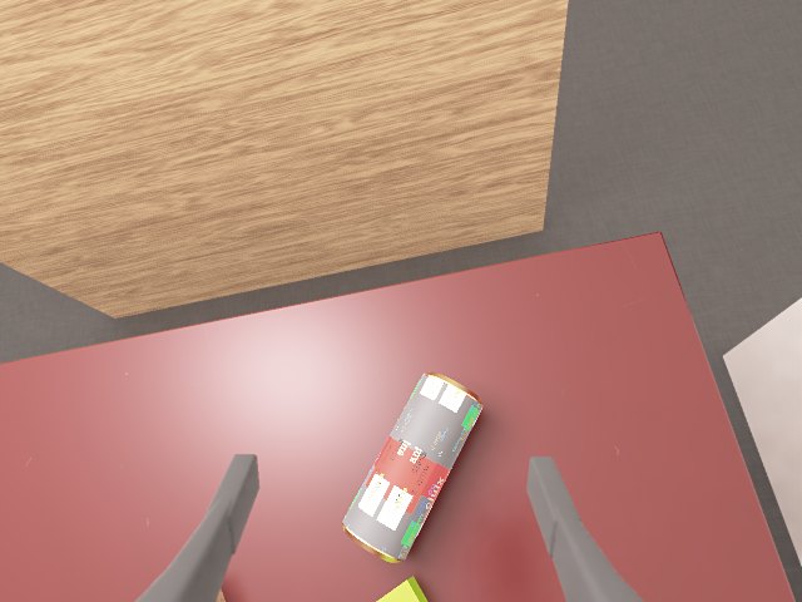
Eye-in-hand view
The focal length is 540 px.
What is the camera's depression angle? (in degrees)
66
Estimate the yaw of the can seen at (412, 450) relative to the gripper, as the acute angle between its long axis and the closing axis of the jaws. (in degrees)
61
